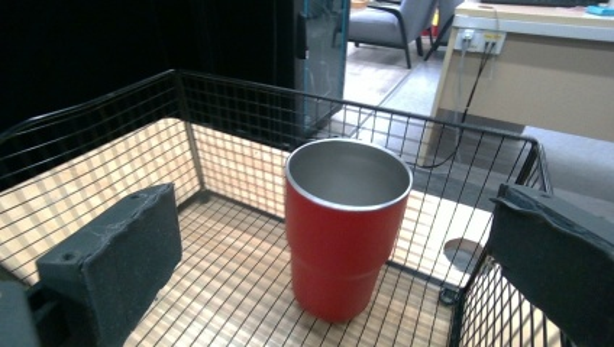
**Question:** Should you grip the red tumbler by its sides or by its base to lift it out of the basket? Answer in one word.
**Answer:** Sides

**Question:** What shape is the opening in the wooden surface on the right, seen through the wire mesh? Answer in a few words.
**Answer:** Round, like a circle

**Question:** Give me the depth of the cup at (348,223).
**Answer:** 18 cm

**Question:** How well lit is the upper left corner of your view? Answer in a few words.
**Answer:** Very dark, almost black

